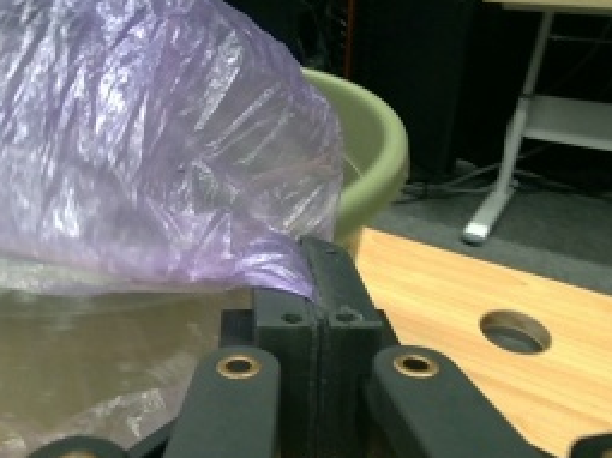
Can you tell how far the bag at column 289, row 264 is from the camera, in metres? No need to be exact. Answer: It's roughly 0.10 metres from the lens.
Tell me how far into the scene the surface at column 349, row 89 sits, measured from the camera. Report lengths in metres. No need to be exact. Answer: I'd say 0.24 metres.
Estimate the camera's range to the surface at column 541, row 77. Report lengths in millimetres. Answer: The camera is 1811 millimetres from the surface at column 541, row 77.
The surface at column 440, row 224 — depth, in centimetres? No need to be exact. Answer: About 182 centimetres from the camera.
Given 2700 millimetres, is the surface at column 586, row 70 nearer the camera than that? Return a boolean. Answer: true
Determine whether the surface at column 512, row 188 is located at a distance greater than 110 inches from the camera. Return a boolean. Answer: false
